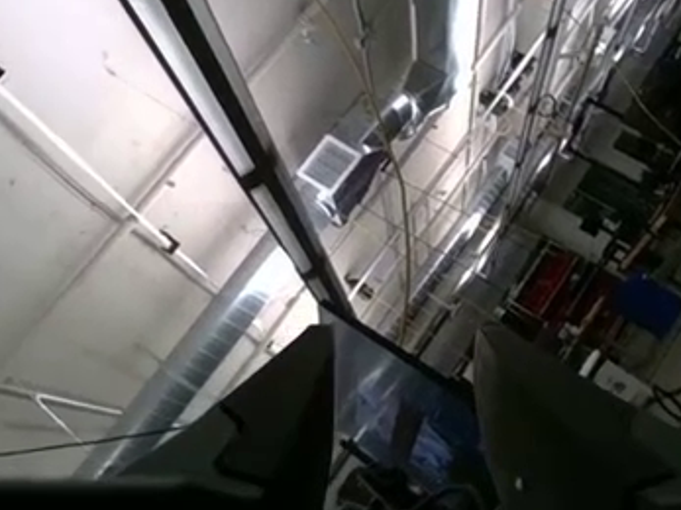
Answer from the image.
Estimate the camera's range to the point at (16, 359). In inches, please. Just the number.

126.9

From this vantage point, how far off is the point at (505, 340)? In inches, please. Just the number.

3.8

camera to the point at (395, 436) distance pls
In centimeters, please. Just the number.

138.5

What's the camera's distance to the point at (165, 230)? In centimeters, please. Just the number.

367.1

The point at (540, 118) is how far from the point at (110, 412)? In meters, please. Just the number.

4.444

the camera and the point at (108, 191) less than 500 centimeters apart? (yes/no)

yes

